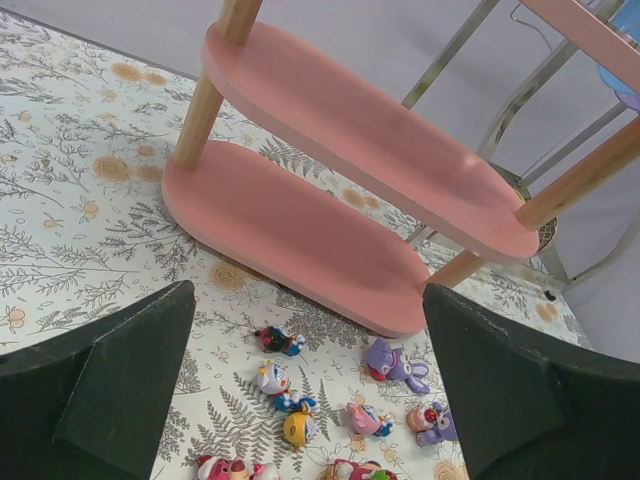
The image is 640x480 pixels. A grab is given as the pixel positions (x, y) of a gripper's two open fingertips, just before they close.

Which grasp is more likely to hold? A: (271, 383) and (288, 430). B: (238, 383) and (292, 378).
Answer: B

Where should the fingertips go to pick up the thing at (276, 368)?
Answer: [[260, 362], [312, 445]]

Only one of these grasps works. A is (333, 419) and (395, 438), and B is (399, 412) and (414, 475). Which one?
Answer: A

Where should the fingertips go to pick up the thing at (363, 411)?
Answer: [[364, 448], [365, 402]]

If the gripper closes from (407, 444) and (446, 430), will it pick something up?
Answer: Yes

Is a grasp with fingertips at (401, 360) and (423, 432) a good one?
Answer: No

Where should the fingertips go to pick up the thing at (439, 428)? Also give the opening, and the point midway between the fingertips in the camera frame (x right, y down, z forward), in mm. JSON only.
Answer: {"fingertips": [[424, 392], [426, 457]], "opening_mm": 72, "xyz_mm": [127, 201, 436]}

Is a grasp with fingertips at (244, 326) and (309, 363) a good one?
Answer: Yes

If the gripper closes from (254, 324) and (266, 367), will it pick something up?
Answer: No

